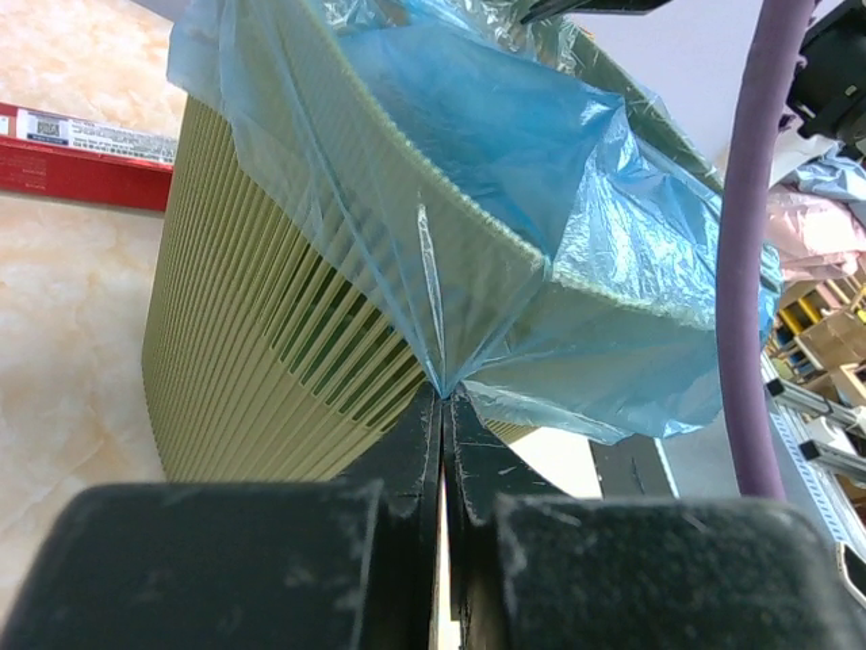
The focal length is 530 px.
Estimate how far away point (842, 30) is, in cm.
44.6
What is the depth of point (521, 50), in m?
0.29
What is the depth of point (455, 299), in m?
0.13
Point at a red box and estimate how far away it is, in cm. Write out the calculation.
Location: (58, 156)
Endpoints: (76, 199), (89, 120)
Size in the image = √((89 - 76)² + (199 - 120)²) = 80 px
Physical size ≈ 6.1 cm
Distance = focal length · physical size / size in the image = 530 · 6.1 / 80 = 40.4 cm
